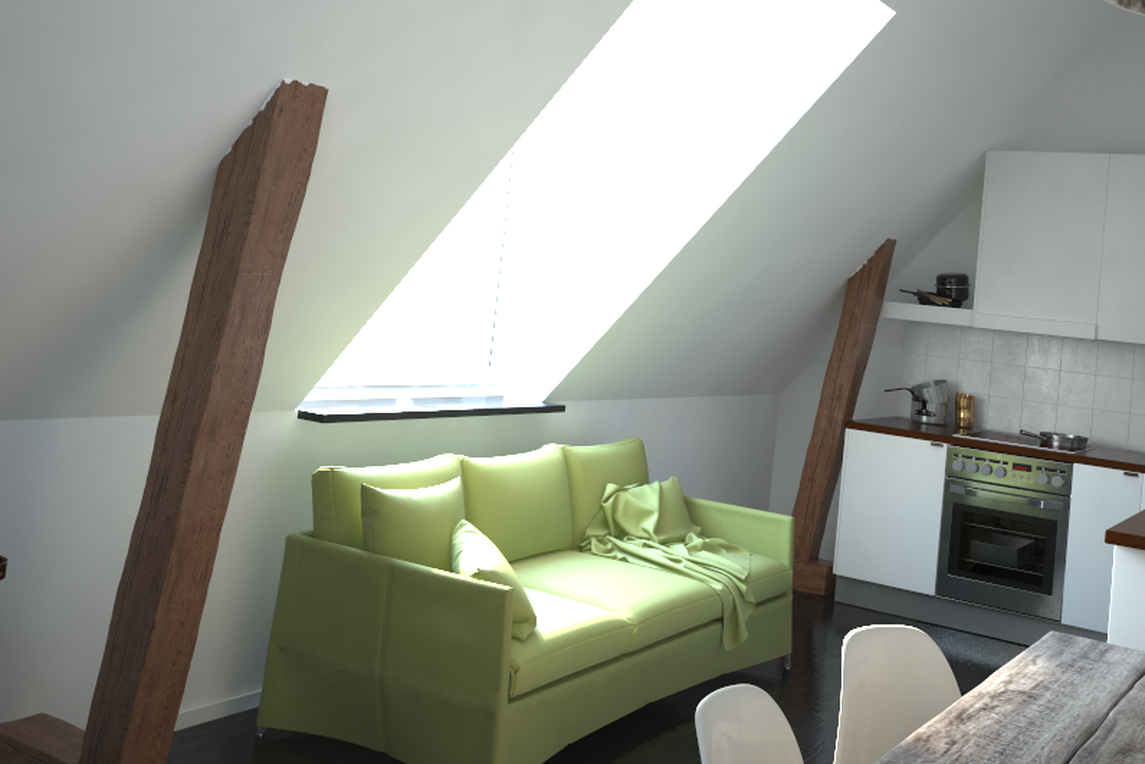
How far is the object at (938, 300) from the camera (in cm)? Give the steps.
Edges: (914, 295), (962, 305)
Actual size ≈ 25.9 cm
Size in the image = sqrt((962 - 914)^2 + (305 - 295)^2) = 49 px
Focal length ≈ 1280 px
Depth = focal length * actual size / size in the image = 1280 * 25.9 / 49 = 676.6 cm
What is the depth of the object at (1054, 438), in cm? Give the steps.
Edges: (1019, 434), (1088, 443)
Actual size ≈ 34.6 cm
Size in the image = sqrt((1088 - 1019)^2 + (443 - 434)^2) = 70 px
Depth = focal length * actual size / size in the image = 1280 * 34.6 / 70 = 632.7 cm
